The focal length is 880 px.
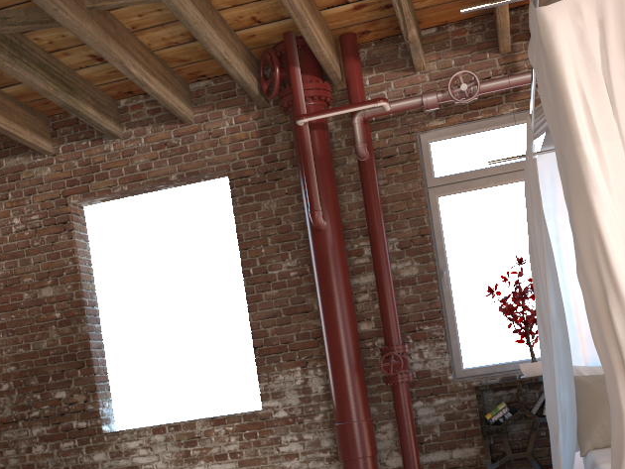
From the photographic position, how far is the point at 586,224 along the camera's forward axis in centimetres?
261

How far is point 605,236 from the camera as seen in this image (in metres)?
2.54

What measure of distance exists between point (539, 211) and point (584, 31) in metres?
1.53

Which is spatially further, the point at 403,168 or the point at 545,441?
the point at 403,168

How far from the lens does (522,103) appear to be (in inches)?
244

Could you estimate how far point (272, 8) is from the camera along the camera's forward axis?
583 centimetres

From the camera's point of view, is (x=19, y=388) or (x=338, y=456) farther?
(x=19, y=388)

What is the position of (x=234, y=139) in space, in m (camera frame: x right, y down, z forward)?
(-0.58, -0.69, 6.67)

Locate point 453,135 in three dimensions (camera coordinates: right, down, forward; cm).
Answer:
(100, -70, 636)

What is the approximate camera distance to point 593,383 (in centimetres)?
443

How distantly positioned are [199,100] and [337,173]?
1205mm

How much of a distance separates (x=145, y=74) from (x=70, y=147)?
1321 millimetres

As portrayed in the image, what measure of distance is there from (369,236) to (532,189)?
6.10ft

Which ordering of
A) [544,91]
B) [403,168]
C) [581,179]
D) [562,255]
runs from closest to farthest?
[581,179]
[544,91]
[562,255]
[403,168]

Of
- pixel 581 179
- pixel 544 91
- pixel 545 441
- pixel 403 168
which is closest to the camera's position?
pixel 581 179

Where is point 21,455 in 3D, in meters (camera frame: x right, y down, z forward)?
(-2.29, 1.73, 6.77)

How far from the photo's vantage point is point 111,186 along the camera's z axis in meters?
6.85

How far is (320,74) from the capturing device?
6.34 meters

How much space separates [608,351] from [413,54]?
384 centimetres

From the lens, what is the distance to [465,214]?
248 inches

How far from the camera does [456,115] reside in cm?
630

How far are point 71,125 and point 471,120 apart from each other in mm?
3049

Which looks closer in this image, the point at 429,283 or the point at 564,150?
the point at 564,150
